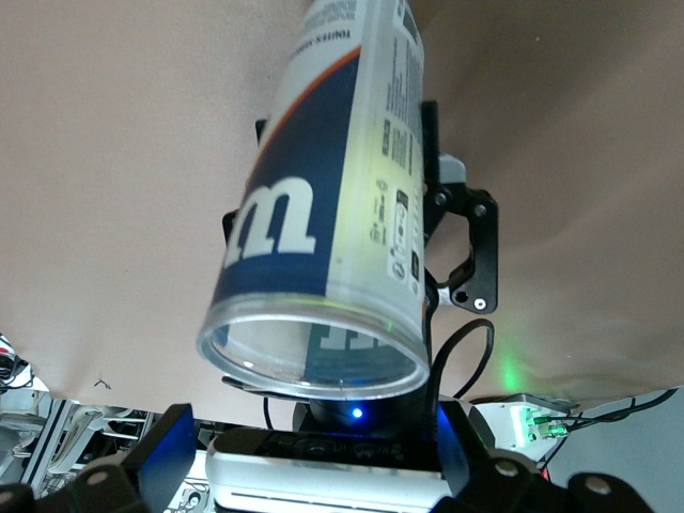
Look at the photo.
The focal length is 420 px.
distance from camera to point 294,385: 15.4 cm
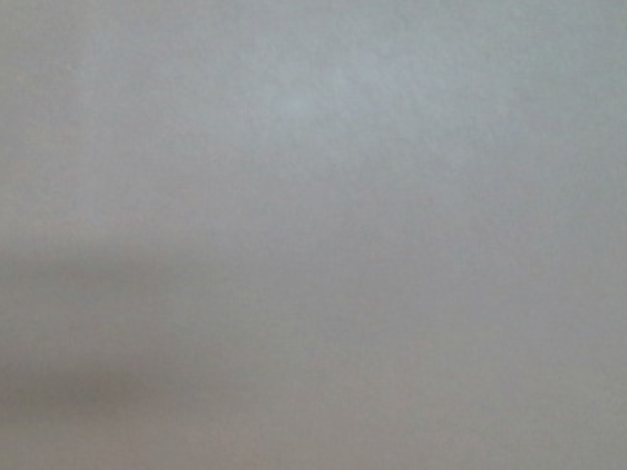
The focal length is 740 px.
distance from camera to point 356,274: 61.6 cm
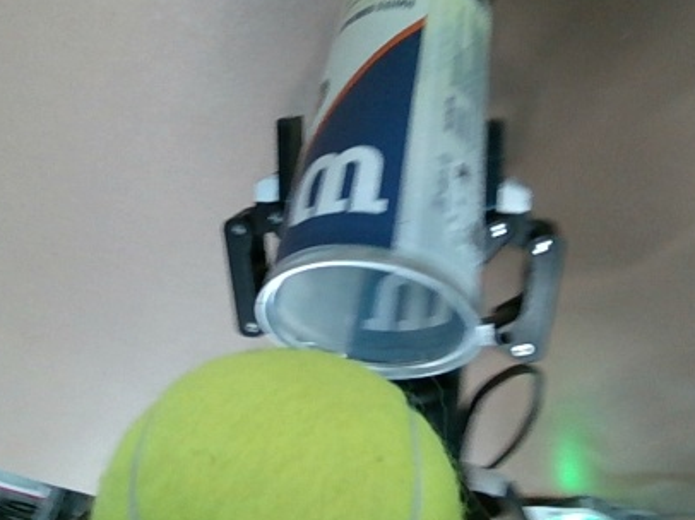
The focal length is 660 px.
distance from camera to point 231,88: 41.7 cm
